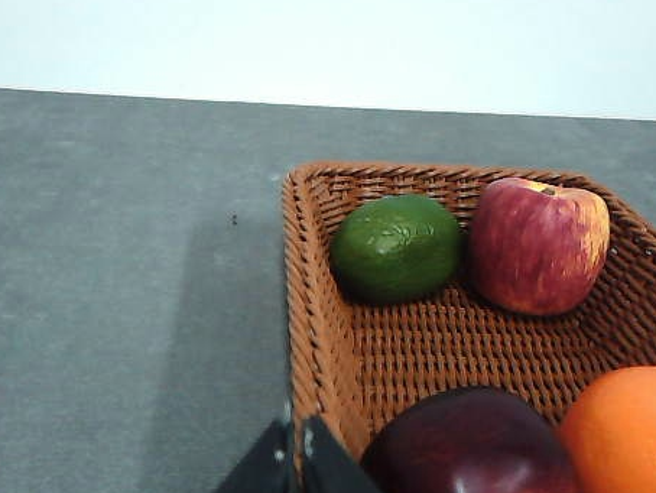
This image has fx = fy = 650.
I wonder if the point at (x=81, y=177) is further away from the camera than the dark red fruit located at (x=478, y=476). Yes.
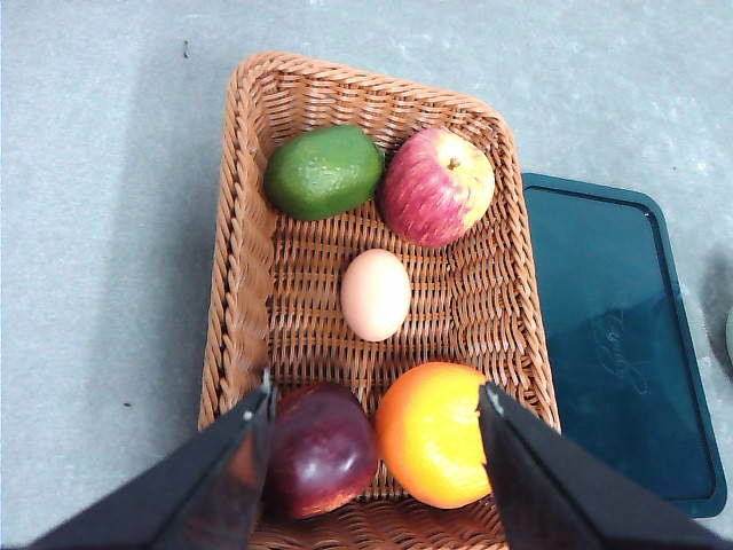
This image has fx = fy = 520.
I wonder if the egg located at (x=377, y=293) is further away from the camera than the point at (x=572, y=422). No.
